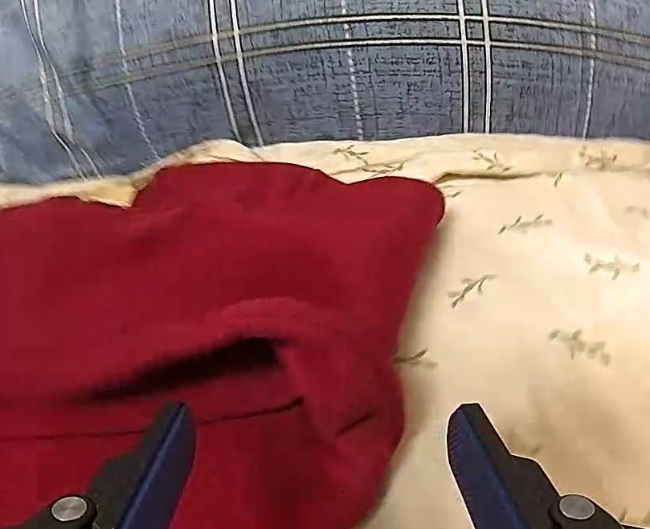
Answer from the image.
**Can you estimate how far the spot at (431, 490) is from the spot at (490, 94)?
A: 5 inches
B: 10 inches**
B

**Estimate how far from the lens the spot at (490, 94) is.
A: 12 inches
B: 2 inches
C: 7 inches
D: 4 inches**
A

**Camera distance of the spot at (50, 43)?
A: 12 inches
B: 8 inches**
A

